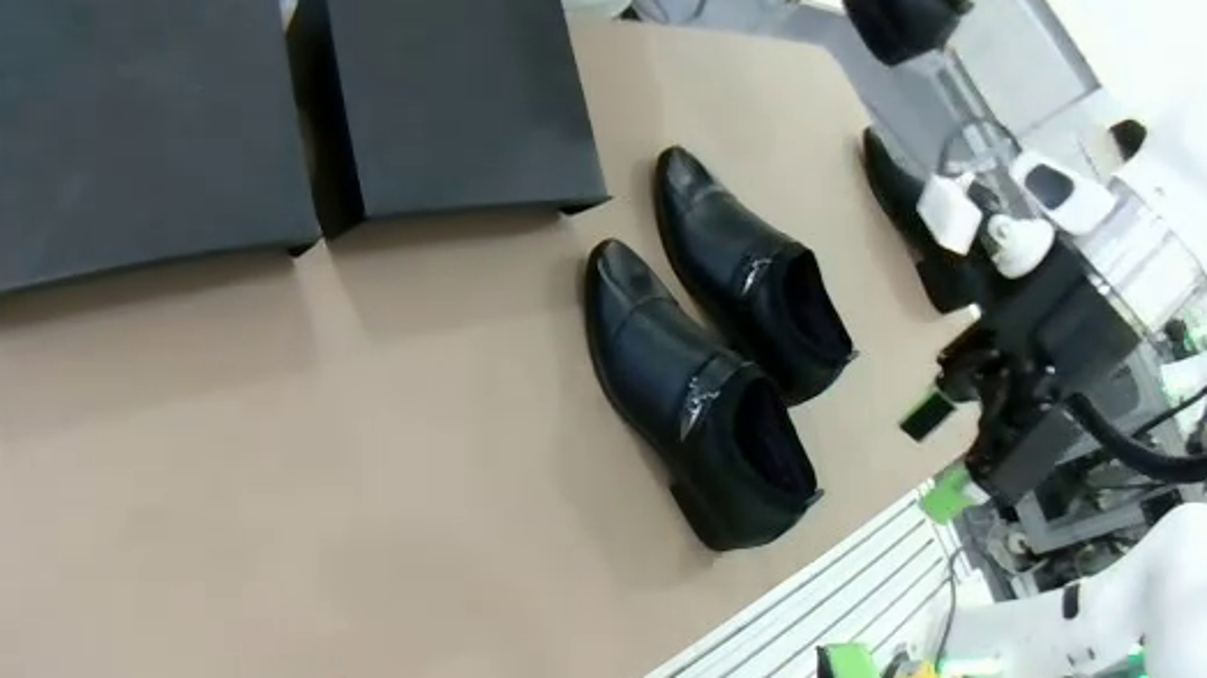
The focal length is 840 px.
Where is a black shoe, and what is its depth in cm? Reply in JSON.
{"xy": [705, 409], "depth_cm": 60.0}
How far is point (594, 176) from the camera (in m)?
0.635
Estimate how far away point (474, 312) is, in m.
0.613
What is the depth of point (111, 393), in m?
0.445
